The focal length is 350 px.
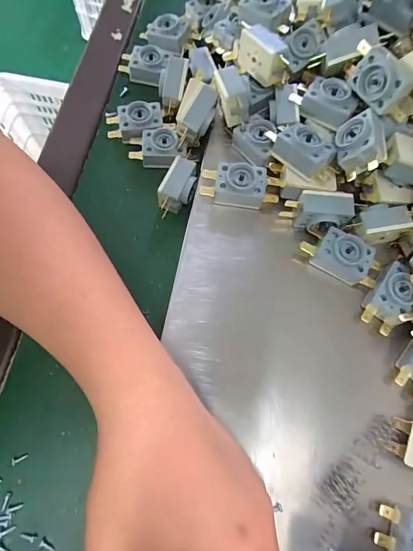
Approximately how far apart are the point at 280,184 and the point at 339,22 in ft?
0.43

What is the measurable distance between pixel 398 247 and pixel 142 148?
216 millimetres

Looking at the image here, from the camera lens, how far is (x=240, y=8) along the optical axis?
29.5cm

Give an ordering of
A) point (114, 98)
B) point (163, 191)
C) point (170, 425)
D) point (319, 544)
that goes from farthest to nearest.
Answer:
point (114, 98), point (163, 191), point (319, 544), point (170, 425)

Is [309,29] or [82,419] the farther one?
[309,29]

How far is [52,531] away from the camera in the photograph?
8.60 inches

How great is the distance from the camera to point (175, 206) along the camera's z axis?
27.8 cm

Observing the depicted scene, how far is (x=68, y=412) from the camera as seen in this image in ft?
0.79

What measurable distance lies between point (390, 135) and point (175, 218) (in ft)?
0.56

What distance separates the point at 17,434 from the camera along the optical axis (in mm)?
237

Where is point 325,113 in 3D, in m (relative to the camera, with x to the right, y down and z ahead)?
(0.089, -0.122, 0.264)

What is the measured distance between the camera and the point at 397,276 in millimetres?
241

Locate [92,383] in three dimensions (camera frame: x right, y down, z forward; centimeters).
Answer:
(-6.1, 5.7, 18.7)

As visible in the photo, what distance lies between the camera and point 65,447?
0.23m

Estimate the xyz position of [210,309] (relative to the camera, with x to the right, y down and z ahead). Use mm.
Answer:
(3, 24, 248)

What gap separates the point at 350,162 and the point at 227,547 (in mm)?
227

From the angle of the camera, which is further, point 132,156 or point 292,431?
point 132,156

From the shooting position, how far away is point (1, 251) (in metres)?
0.20

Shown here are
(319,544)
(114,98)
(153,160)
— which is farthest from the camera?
(114,98)

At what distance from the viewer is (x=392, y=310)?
0.24 m

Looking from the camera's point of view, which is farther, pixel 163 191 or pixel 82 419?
pixel 163 191

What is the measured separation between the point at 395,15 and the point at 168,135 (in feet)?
0.65

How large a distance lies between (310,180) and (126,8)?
0.933 ft
